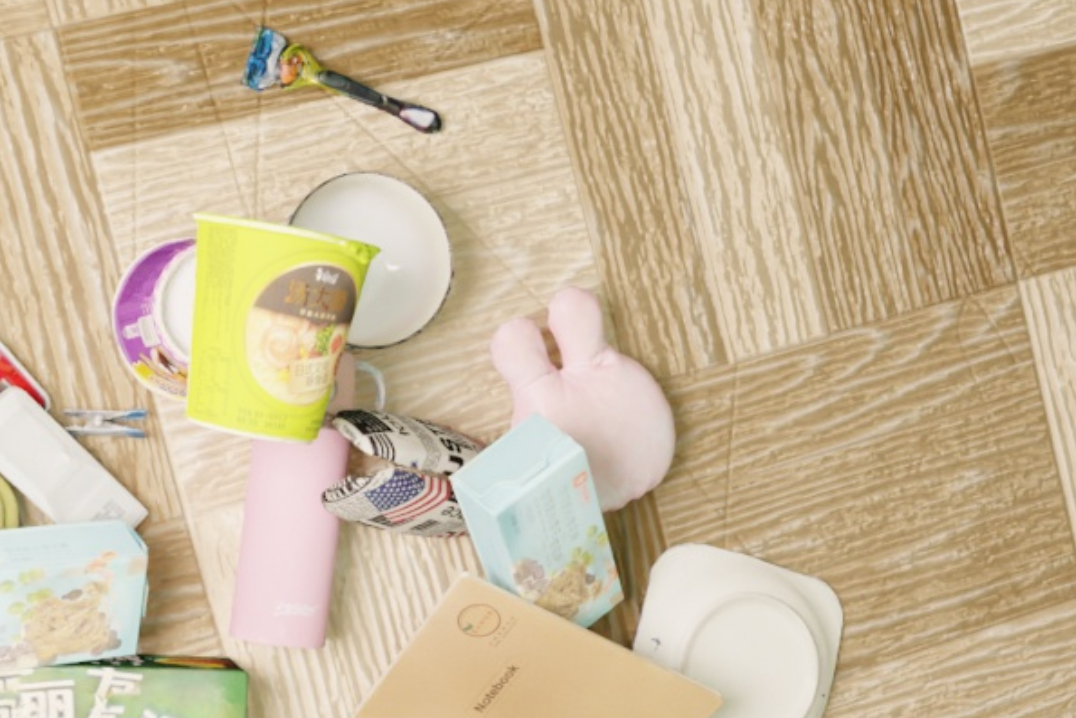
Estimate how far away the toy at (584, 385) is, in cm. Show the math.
Edge pixels: (519, 316), (648, 492)
Actual span across the line of sight ≈ 15.2 cm
Apparent span = √((648 - 519)² + (492 - 316)²) = 218 px
Focal length ≈ 1660 px
Depth = focal length × actual span / apparent span = 1660 × 15.2 / 218 = 115.7 cm
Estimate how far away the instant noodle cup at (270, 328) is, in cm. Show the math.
Edge pixels: (290, 227), (254, 438)
Actual span across the line of sight ≈ 12.6 cm
Apparent span = √((290 - 254)² + (438 - 227)²) = 214 px
Depth = focal length × actual span / apparent span = 1660 × 12.6 / 214 = 97.7 cm
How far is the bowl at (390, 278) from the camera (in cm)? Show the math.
Edge pixels: (342, 174), (419, 332)
Actual span across the line of sight ≈ 11.7 cm
Apparent span = √((419 - 342)² + (332 - 174)²) = 176 px
Depth = focal length × actual span / apparent span = 1660 × 11.7 / 176 = 110.4 cm
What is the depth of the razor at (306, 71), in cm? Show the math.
Edge pixels: (254, 39), (439, 131)
Actual span across the line of sight ≈ 14.0 cm
Apparent span = √((439 - 254)² + (131 - 39)²) = 207 px
Depth = focal length × actual span / apparent span = 1660 × 14.0 / 207 = 112.3 cm
